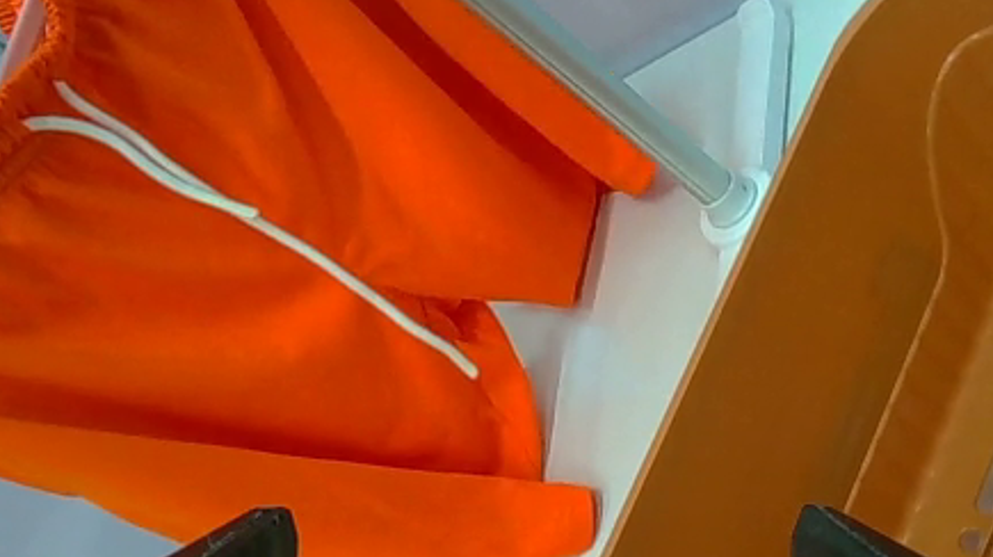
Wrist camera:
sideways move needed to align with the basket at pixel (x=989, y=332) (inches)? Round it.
right: 8 in
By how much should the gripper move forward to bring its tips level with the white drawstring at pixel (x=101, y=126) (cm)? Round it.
approximately 31 cm
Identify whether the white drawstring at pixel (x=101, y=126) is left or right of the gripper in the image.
left
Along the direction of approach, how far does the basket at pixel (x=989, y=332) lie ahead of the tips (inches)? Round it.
approximately 8 in
